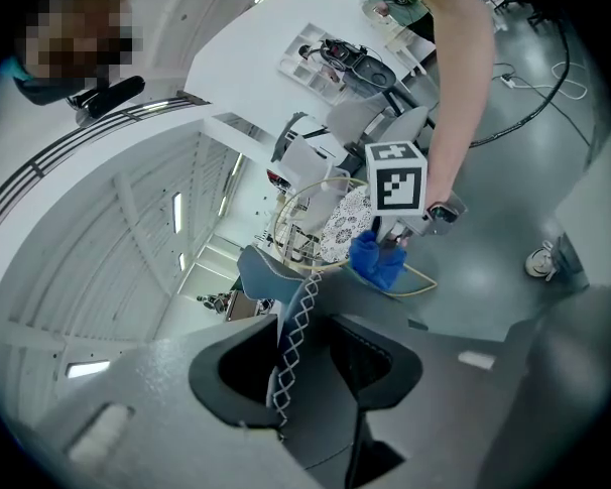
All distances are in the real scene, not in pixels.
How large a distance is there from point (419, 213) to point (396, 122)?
1049 mm

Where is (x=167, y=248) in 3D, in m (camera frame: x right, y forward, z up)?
(-3.619, 3.178, -0.130)

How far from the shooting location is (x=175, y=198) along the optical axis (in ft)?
6.82

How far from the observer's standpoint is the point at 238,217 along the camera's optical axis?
5611mm

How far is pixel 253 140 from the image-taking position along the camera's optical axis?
201.7cm

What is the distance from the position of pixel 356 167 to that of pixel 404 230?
1.90 meters

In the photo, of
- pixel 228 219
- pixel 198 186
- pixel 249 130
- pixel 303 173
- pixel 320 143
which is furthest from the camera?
pixel 228 219

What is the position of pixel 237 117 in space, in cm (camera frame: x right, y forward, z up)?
(-158.4, 273.1, 298.0)

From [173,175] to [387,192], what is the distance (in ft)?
11.17

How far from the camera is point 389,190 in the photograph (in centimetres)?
15.5

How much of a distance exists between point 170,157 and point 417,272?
3.36 m

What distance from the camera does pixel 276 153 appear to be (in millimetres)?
1702

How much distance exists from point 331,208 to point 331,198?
0.10 metres

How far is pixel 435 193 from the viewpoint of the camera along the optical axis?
169mm

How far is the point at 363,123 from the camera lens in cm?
83.9

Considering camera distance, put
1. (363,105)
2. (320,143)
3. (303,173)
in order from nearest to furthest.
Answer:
(363,105)
(303,173)
(320,143)

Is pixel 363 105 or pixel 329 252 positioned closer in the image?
pixel 329 252

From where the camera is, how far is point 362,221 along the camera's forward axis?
2.032 ft

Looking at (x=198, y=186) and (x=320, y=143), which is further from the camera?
(x=198, y=186)

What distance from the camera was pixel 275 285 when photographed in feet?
2.54

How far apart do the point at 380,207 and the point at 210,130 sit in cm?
285.0

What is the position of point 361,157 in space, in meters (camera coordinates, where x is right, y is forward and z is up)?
(0.338, 0.807, 0.518)

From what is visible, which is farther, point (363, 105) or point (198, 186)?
point (198, 186)
